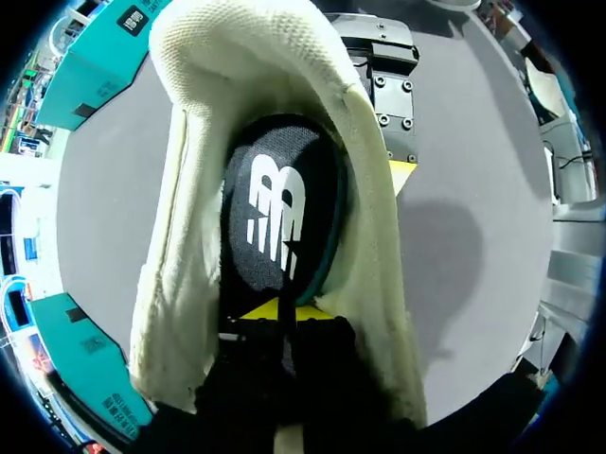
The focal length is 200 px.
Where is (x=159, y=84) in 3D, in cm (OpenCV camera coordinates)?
(-16.4, -17.1, 15.3)

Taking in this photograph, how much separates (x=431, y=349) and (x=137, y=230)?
0.990 ft

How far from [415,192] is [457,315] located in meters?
0.12

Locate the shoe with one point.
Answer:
(188, 235)

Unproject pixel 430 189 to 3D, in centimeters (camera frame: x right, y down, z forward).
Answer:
(9.8, -2.7, 12.1)

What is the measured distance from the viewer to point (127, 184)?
0.16 m

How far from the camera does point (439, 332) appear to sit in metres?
0.12

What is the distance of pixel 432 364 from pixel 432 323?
2.08 inches

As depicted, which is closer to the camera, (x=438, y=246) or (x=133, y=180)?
(x=438, y=246)

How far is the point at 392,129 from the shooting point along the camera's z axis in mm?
75

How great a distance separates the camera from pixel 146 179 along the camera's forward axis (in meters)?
0.15

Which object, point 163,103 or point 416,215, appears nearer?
point 416,215

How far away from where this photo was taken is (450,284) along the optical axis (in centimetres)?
12.0

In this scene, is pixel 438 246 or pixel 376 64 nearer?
pixel 376 64

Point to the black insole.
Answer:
(276, 214)

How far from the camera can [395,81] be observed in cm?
6.8

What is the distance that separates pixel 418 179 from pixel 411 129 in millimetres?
60

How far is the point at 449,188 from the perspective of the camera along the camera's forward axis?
0.12m

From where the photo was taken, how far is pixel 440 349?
0.394 ft
